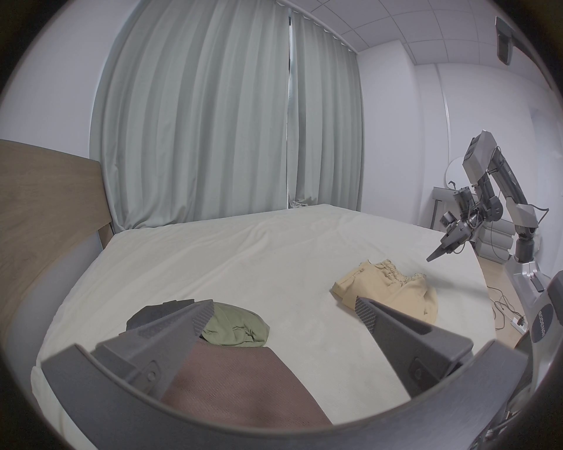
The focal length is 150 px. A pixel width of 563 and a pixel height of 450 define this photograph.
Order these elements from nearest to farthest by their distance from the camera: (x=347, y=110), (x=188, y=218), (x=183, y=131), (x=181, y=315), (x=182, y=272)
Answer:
(x=181, y=315) < (x=182, y=272) < (x=183, y=131) < (x=188, y=218) < (x=347, y=110)

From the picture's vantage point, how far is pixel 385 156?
67.49 inches

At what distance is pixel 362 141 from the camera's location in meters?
1.886

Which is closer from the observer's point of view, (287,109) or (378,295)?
(378,295)

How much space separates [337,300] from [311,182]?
1.416m

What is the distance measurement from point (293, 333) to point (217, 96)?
4.467 feet

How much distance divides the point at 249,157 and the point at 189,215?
2.110 feet

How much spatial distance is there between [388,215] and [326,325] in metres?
2.131

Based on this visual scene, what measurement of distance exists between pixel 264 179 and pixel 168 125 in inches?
32.98

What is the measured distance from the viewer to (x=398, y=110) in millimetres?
1392

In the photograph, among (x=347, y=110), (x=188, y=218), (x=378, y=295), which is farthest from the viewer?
(x=347, y=110)

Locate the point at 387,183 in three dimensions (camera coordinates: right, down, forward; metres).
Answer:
(1.453, -0.565, 1.781)

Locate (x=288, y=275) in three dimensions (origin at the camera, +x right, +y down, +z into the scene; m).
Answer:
(0.020, 0.149, 0.434)

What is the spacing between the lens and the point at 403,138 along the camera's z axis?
1.475 meters

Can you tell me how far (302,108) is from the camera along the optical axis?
126.0 cm

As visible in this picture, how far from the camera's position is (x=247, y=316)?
25.4cm

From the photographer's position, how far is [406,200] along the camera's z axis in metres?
1.645

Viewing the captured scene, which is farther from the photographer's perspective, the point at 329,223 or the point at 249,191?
the point at 249,191

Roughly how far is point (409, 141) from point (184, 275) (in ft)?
8.209

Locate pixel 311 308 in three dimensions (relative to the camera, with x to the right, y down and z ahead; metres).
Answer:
(0.068, 0.189, 0.313)

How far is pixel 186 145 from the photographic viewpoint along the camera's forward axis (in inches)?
33.35

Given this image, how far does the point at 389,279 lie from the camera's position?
35.8 centimetres

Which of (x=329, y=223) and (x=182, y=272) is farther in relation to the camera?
(x=329, y=223)
